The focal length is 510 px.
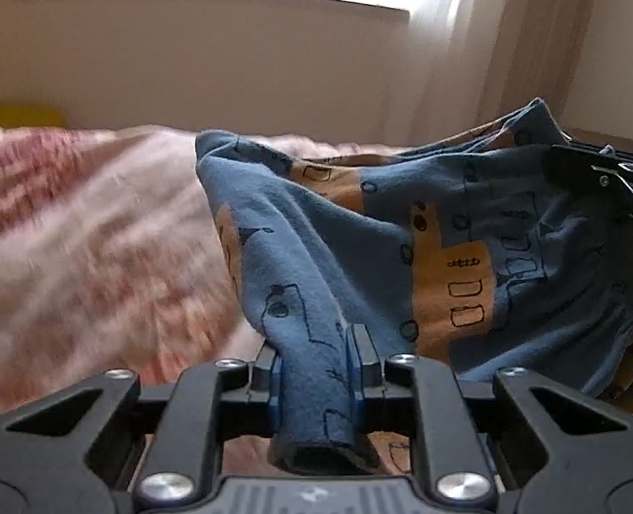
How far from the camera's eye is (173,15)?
1.362 meters

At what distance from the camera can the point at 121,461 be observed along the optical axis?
7.7 centimetres

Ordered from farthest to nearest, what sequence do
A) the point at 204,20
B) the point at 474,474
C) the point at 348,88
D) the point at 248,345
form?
the point at 348,88 → the point at 204,20 → the point at 248,345 → the point at 474,474

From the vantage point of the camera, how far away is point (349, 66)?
1.561 metres

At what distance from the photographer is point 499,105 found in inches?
61.22

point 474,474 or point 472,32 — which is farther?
point 472,32

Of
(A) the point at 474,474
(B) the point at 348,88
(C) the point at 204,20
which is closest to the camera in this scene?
(A) the point at 474,474

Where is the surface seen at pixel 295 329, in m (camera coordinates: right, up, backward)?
(-0.006, -0.019, -0.134)

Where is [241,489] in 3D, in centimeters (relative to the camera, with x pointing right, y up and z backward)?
(-1.0, -3.1, -6.2)

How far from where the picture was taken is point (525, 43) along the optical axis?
143.5cm

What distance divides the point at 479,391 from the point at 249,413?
46 mm

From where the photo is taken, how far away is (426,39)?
58.76 inches

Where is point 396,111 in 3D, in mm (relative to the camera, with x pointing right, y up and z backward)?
(273, 494, -1654)

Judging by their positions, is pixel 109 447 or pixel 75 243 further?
pixel 75 243

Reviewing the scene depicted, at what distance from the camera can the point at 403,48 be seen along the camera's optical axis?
1.549 metres

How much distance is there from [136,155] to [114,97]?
48.96 inches

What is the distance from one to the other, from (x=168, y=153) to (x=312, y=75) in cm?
126.4

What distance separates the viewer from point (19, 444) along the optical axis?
64 millimetres

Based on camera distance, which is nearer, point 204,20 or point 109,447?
point 109,447

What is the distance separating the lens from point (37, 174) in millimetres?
340

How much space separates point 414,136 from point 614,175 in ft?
4.985

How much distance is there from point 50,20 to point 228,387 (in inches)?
62.09

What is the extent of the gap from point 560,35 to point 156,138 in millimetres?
1515
